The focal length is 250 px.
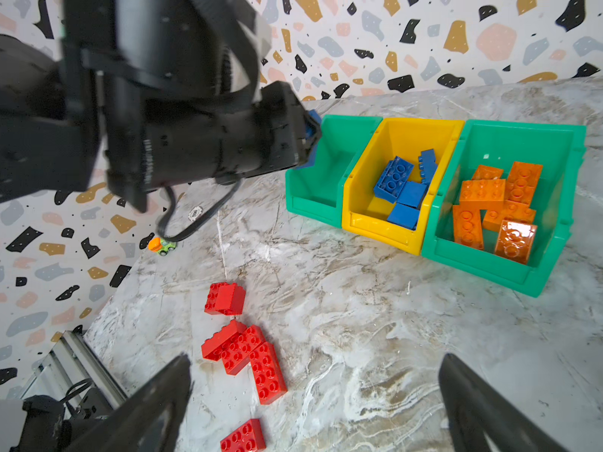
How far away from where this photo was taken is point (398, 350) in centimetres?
30.3

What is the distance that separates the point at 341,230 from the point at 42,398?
0.463 metres

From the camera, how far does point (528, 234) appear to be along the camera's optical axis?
0.882 ft

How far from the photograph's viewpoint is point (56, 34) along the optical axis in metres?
0.525

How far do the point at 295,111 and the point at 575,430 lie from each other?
36.2 cm

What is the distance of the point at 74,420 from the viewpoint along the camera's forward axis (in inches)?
15.57

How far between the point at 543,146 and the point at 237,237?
0.499 meters

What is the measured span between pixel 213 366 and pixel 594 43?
0.746 meters

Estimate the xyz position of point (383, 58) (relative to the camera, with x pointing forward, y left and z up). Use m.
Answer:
(0.528, -0.175, 0.334)

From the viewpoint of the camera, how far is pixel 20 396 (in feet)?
1.885

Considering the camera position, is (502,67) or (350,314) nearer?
(350,314)

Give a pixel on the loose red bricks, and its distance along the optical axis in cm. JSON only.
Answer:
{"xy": [248, 352], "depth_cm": 36.9}

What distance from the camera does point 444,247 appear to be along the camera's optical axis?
11.62 inches

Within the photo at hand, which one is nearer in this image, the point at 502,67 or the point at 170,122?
the point at 170,122

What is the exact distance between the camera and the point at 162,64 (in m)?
0.130

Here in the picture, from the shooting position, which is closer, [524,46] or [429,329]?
[429,329]

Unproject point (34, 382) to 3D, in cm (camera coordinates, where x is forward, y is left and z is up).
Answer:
(57.4, 56.9, -31.1)

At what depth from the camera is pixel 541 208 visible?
0.294 m
